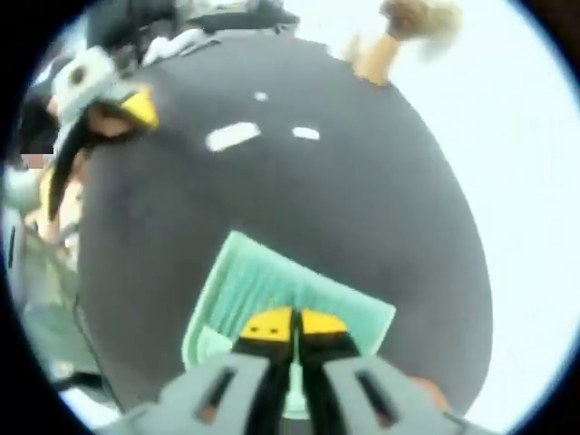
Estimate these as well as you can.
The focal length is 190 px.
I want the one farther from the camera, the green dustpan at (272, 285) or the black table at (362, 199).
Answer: black table
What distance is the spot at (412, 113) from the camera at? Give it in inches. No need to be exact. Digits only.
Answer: 14
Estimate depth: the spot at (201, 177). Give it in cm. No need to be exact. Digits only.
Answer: 17
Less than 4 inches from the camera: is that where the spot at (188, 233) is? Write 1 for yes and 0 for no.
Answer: 0
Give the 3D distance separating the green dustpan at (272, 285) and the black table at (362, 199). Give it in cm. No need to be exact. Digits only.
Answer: 14
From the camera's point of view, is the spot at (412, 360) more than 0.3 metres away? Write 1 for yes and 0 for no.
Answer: 0
